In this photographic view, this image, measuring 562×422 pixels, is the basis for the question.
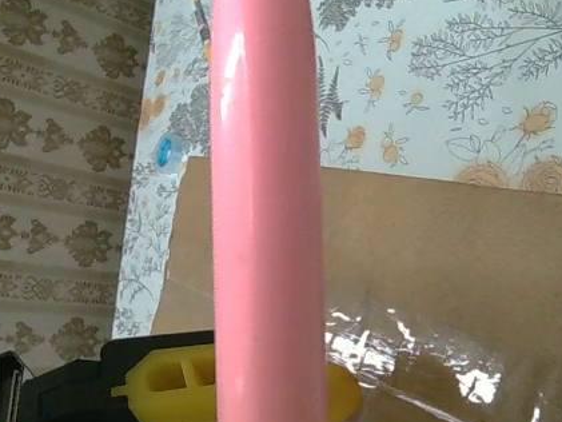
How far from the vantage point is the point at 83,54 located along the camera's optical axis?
0.757 meters

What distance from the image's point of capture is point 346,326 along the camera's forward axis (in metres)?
0.182

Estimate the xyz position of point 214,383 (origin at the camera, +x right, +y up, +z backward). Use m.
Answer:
(-0.018, -0.047, -0.138)

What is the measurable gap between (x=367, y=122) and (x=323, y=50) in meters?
0.095

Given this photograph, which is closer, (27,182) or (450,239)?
(450,239)

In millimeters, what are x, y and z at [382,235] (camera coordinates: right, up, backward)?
(35, -9, -180)

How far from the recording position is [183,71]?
2.155 feet

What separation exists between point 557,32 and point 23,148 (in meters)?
0.637

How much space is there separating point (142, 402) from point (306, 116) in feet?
0.313

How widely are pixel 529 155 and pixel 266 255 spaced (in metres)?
0.298

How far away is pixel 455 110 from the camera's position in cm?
35.8

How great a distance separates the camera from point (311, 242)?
6.1cm

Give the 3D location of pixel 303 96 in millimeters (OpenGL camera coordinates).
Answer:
(3, 13, -62)

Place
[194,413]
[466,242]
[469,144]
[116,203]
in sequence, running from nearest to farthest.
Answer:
[194,413], [466,242], [469,144], [116,203]

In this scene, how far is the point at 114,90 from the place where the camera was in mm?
786

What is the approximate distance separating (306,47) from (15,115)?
73.2 centimetres

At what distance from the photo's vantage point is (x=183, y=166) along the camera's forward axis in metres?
0.616

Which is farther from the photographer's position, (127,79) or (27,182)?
(127,79)

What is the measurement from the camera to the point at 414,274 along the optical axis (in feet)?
0.548

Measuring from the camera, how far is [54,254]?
28.23 inches

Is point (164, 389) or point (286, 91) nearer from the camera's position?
point (286, 91)

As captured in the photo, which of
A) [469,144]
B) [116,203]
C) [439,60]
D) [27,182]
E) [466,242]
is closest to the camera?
[466,242]

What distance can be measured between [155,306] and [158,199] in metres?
0.134
